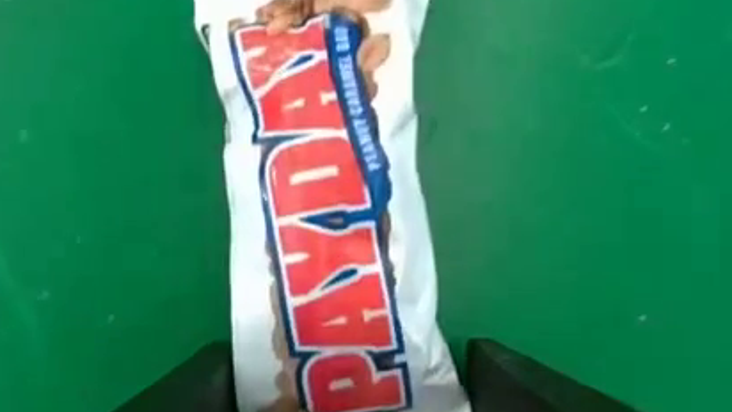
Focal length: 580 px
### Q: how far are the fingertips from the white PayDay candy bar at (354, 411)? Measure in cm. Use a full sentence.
The Euclidean distance from the gripper fingertips to the white PayDay candy bar at (354, 411) is 1.3 cm.

